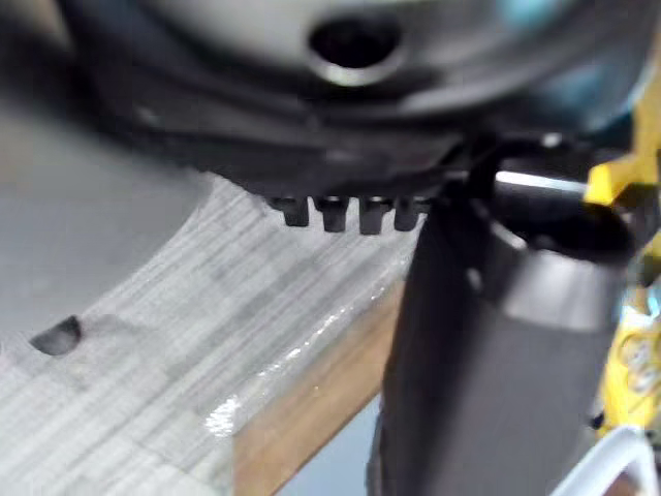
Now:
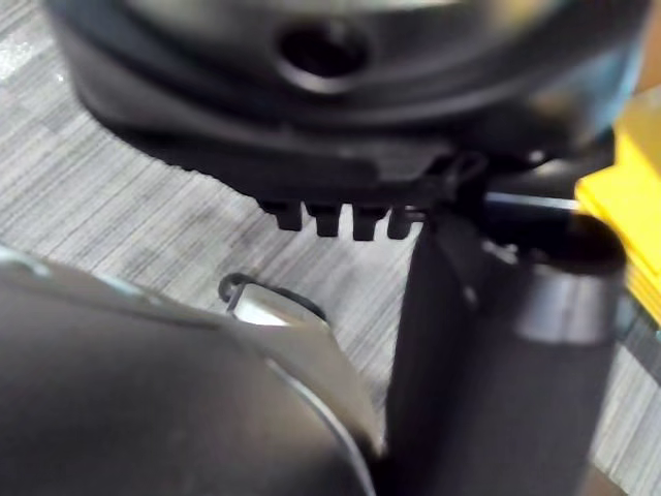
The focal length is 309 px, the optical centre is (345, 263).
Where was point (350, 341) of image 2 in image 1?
[306, 254]
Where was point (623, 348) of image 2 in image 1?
hidden
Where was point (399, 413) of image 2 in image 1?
on the gripper
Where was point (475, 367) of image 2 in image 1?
on the gripper
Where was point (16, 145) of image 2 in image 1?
out of view
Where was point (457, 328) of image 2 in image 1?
on the gripper
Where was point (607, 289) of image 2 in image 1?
on the gripper
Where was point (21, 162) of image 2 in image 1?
out of view
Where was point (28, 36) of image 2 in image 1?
out of view
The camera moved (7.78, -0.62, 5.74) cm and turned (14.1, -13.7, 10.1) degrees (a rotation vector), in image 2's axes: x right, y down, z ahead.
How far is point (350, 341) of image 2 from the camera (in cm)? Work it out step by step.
Match in image 1: (306, 254)
Lens distortion: small
Without the rotation = (306, 254) rotated by (-14.1, 13.7, -10.1) degrees = (386, 332)
Disparity in x = 386 - 350 = 36 px
Pixels from centre = 386 - 345 = 41 px
Depth = (focal length * move right - pixels from centre * move ahead) / disparity = (309 * 7.78 - 41 * 5.74) / 36 = (2404.02 - 235.34) / 36 = 2168.68 / 36 = 60.2 cm
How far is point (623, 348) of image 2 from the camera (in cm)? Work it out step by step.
Match in image 1: hidden, so can't triangulate
Depth by eye ~ 73.3 cm
